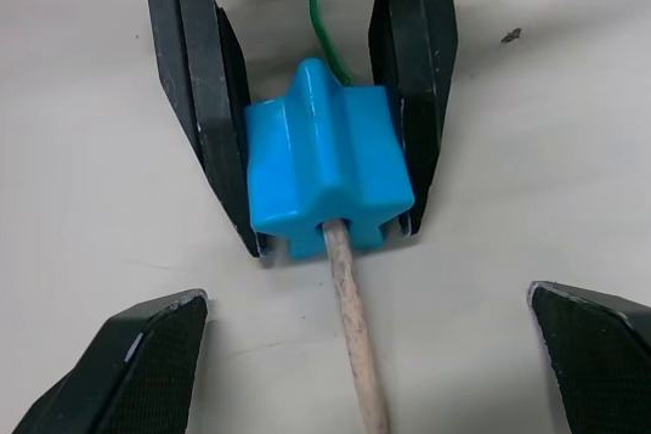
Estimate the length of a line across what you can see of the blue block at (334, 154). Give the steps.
Physical size: about 3.1 cm
Edges: (248, 167), (398, 145)
Apparent size = sqrt((398 - 248)^2 + (167 - 145)^2) = 152 px
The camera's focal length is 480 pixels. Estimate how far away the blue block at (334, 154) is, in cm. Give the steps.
Distance from the camera = focal length * physical size / apparent size = 480 * 3.1 / 152 = 9.8 cm
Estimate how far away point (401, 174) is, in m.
0.096
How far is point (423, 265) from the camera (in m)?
0.107
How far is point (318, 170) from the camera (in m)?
0.089
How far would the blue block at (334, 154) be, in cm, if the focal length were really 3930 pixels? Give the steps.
Distance from the camera = focal length * physical size / apparent size = 3930 * 3.1 / 152 = 80.2 cm
